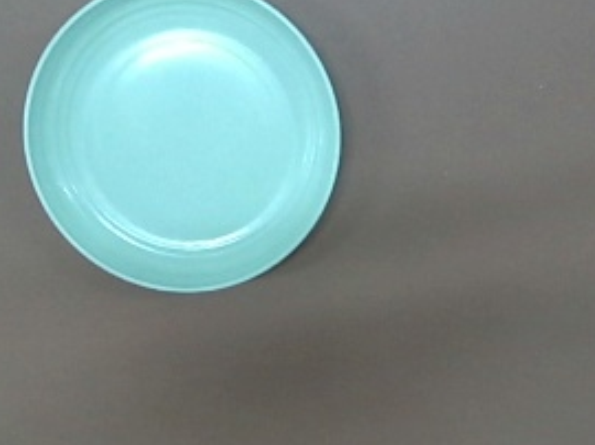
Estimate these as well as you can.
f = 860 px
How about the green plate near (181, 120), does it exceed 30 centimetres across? No.
